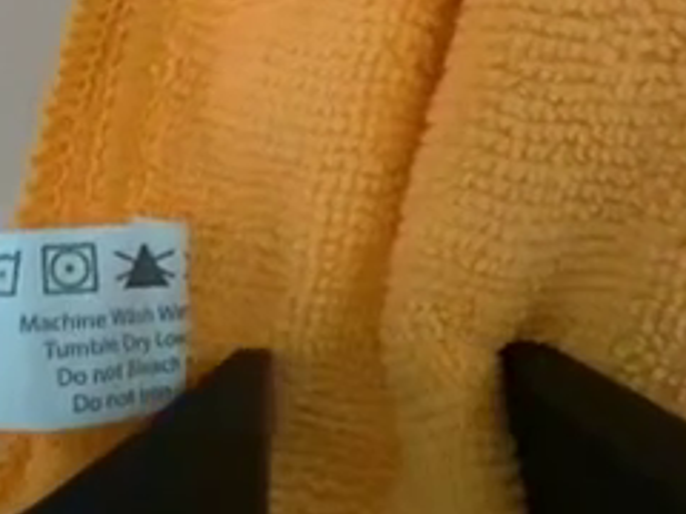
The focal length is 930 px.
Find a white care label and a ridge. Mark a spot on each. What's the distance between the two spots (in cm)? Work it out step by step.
White care label: pixel (78, 324), depth ≈ 11.2 cm
Ridge: pixel (381, 275), depth ≈ 11.3 cm
Offset in the image plane ≈ 3.7 cm
Depth offset = 11.3 - 11.2 = 0.1 cm
Straight-line distance = √(offset in the image plane² + depth offset²) = √(3.7² + 0.1²) = 3.7 cm
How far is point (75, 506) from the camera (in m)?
0.07
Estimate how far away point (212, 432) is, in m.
0.08
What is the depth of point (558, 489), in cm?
8.7
